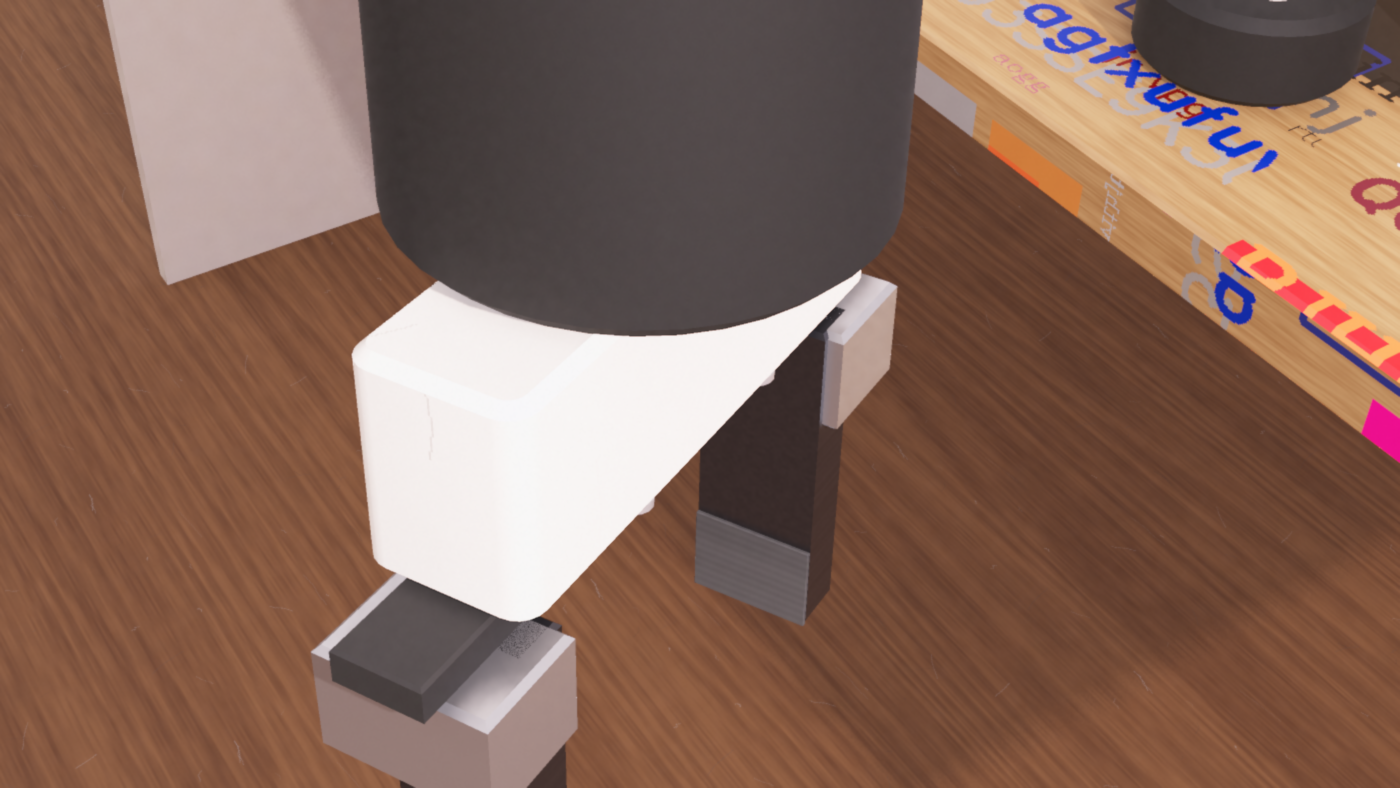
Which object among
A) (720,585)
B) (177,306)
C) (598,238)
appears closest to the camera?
(598,238)

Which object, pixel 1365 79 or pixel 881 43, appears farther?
pixel 1365 79

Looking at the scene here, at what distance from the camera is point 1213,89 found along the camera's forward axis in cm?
68.2

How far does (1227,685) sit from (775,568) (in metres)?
1.335

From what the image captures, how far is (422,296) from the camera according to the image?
9.31 inches

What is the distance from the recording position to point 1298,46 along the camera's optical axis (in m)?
0.665

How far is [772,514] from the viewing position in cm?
32.8

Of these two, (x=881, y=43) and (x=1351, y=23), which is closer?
(x=881, y=43)

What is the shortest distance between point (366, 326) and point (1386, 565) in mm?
973

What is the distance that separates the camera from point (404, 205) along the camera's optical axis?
0.233 m

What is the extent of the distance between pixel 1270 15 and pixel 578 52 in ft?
1.682

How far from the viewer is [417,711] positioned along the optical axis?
9.18 inches

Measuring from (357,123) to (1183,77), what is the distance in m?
1.388

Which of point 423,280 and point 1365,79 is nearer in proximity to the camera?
point 1365,79

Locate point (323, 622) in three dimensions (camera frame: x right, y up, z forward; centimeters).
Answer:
(-31.3, -19.0, 161.7)

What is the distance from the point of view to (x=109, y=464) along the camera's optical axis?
1.753 m

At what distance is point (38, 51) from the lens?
2269 millimetres

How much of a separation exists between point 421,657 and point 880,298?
0.359 ft

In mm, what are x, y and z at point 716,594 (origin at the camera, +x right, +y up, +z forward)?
(14, -170, 1649)

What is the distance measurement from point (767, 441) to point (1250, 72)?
41.4 cm

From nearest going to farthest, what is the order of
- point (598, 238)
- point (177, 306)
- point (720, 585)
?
point (598, 238) < point (720, 585) < point (177, 306)

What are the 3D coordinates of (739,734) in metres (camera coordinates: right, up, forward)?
(0.031, -0.269, 1.537)

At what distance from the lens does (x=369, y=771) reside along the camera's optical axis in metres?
1.503
